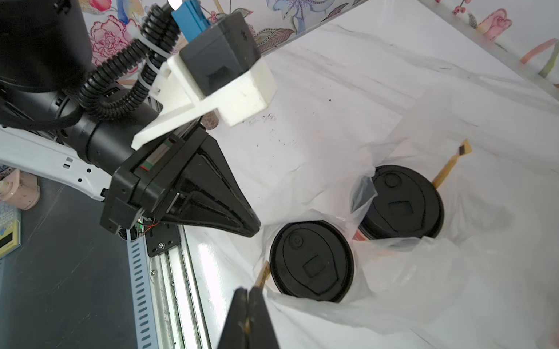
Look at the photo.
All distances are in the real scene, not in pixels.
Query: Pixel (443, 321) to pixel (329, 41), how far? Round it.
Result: My estimate is 57 cm.
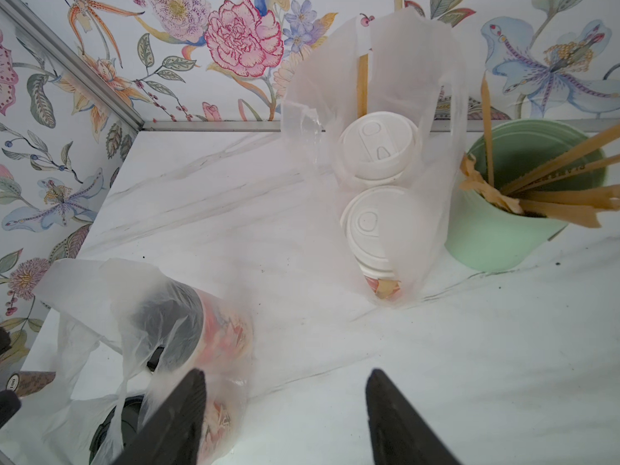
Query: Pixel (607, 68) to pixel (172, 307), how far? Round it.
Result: My estimate is 61 cm.
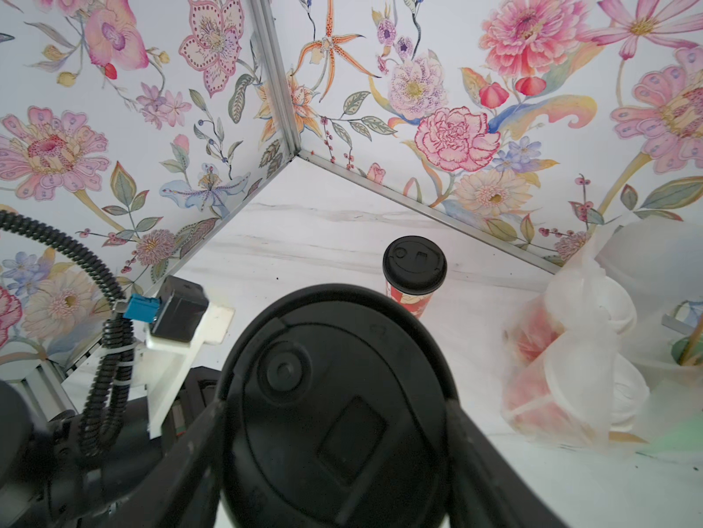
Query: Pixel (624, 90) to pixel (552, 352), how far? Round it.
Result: My estimate is 33 cm.
